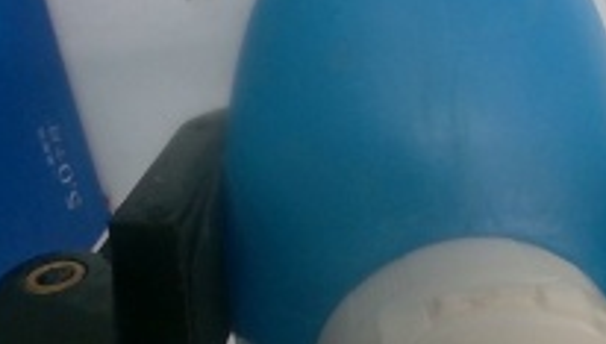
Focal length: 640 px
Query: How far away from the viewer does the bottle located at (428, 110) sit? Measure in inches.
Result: The camera is 2.9 inches from the bottle located at (428, 110).
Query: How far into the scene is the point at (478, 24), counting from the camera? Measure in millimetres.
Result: I'd say 79 millimetres.
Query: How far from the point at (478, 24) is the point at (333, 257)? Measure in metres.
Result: Approximately 0.034 metres.
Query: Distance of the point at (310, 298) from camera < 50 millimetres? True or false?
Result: False
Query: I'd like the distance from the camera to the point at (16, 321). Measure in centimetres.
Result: Close to 6.5 centimetres.
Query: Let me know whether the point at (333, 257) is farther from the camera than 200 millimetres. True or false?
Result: False
